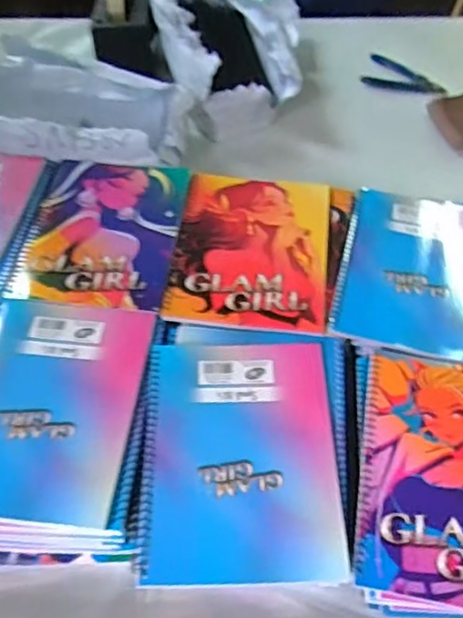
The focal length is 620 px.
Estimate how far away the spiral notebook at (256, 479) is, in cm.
48.2
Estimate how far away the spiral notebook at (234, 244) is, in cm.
61.5
